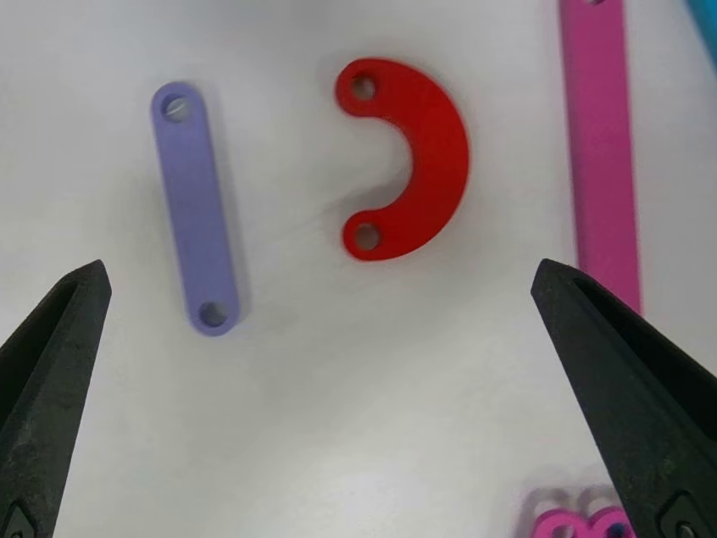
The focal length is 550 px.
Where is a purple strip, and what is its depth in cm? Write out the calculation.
Position in the image: (195, 207)
Edge pixels: (173, 82), (218, 336)
Span in pixels = sqrt((218 - 173)^2 + (336 - 82)^2) = 258 px
True span: about 8.9 cm
Distance from the camera = focal length * true span / span in pixels = 550 * 8.9 / 258 = 19.0 cm
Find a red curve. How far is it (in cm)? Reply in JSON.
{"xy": [417, 162], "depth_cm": 18.8}
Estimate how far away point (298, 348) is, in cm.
20.1
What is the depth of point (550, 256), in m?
0.20
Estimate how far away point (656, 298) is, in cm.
19.6
